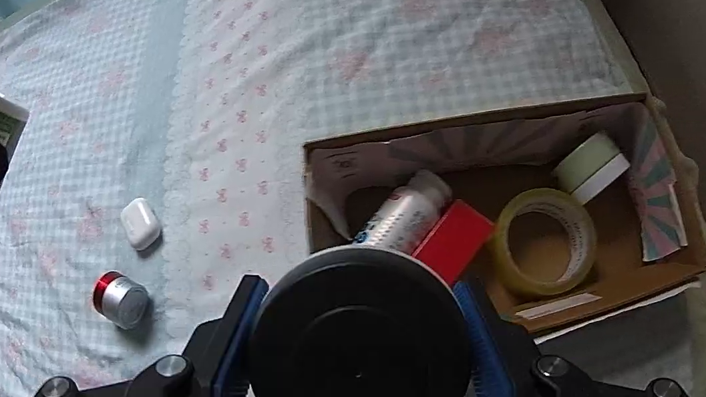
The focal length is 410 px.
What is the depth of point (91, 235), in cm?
43.3
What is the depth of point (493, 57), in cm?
44.2
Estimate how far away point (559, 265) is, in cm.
35.3
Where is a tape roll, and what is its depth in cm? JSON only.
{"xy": [548, 254], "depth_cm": 35.9}
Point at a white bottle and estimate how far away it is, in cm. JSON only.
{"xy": [405, 210], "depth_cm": 34.5}
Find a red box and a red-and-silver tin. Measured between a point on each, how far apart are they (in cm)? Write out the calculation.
Red box: at (455, 247), depth ~ 33.6 cm
Red-and-silver tin: at (122, 302), depth ~ 35.6 cm
Gap in the image plane ~ 32.8 cm
Depth gap = 35.6 - 33.6 = 2.0 cm
Distance = sqrt(gap in the image plane**2 + depth gap**2) = sqrt(32.8**2 + 2.0**2) = 32.9 cm
